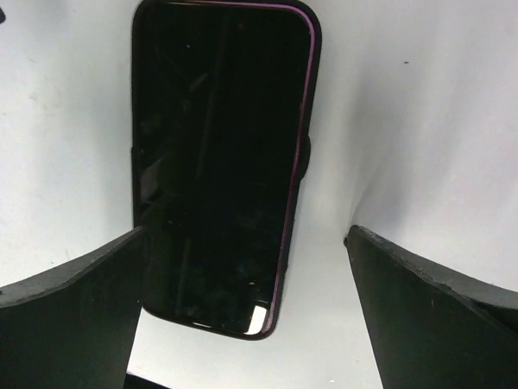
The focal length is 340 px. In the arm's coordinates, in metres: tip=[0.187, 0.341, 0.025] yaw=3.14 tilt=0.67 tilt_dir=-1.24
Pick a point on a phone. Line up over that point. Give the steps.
Phone: pixel (224, 64)
Going straight down, the gripper lands at: (252, 223)
Error right in the picture ≈ -0.010 m
Error up in the picture ≈ 0.070 m
Picture right, in the arm's axes = (cos(yaw), sin(yaw)) = (cos(3.14), sin(3.14)) = (-1.000, 0.002)
Picture up, in the arm's axes = (-sin(yaw), cos(yaw)) = (-0.002, -1.000)
Move = error right × picture right + error up × picture up = -0.010 × (-1.000, 0.002) + 0.070 × (-0.002, -1.000) = (0.010, -0.070) m
Target = tip + move = (0.187, 0.341) + (0.010, -0.070) = (0.197, 0.271) m
Length of the move = √(0.010² + (-0.070)²) = 0.071 m
Lined up before the move (within 0.02 m)? 0.071 ≥ 0.02, so no
